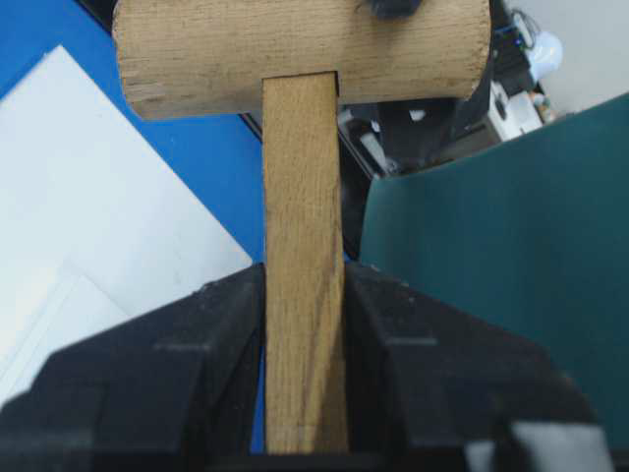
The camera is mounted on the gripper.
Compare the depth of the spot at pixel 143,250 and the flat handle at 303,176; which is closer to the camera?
flat handle at 303,176
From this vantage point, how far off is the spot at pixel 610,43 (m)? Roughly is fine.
2.05
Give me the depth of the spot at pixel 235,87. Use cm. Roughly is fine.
16
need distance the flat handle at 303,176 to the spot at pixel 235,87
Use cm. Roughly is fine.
3
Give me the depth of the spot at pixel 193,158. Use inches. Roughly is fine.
21
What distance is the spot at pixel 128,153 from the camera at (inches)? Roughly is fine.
18
